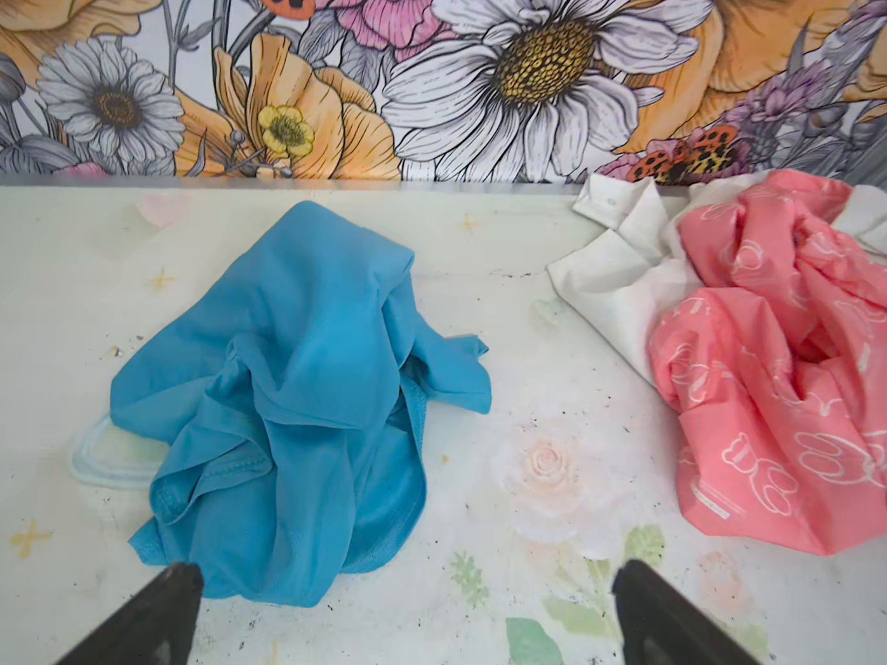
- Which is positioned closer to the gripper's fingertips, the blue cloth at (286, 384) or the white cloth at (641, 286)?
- the blue cloth
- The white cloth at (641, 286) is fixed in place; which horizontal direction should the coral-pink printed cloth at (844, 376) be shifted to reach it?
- left
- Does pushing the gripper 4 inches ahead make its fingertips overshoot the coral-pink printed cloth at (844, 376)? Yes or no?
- no
